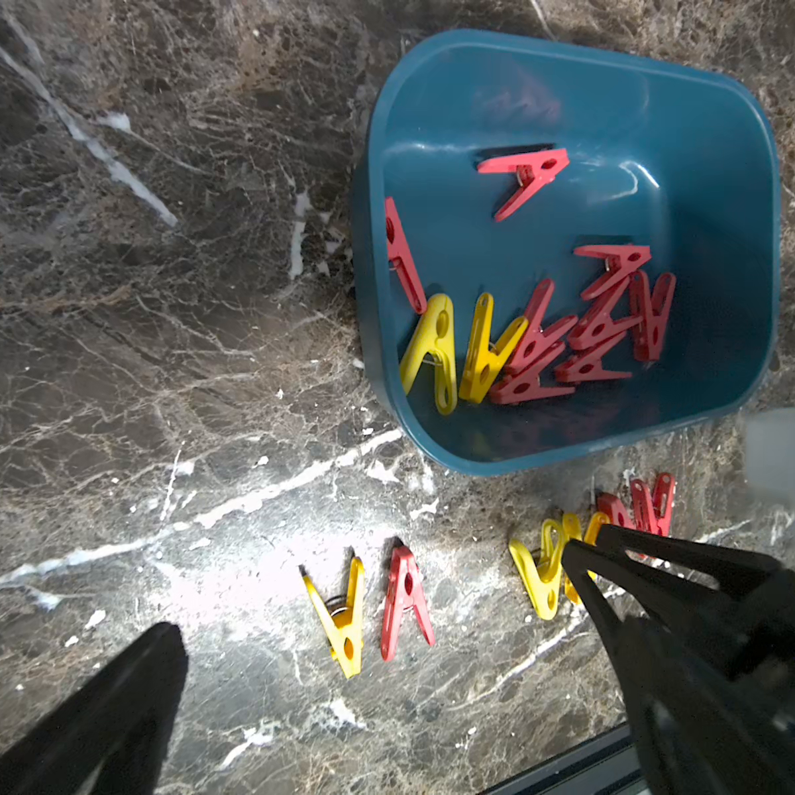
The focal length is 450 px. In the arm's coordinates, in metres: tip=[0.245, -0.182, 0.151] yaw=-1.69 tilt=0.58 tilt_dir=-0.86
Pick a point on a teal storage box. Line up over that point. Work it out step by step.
Teal storage box: pixel (733, 208)
Going straight down, the gripper lands at: (282, 481)
Offset right in the image ~ 0.259 m
Offset up in the image ~ 0.141 m
Image right, in the arm's axes = (cos(yaw), sin(yaw)) = (cos(-1.69), sin(-1.69)) = (-0.119, -0.993)
Image up, in the arm's axes = (-sin(yaw), cos(yaw)) = (0.993, -0.119)
Move = offset right * image right + offset up * image up = 0.259 * (-0.119, -0.993) + 0.141 * (0.993, -0.119) = (0.109, -0.274) m
Goal = tip + move = (0.245, -0.182) + (0.109, -0.274) = (0.354, -0.456) m
Distance to move = sqrt(0.109**2 + (-0.274)**2) = 0.295 m
Already lined up (within 0.02 m)? 0.295 >= 0.02, so no
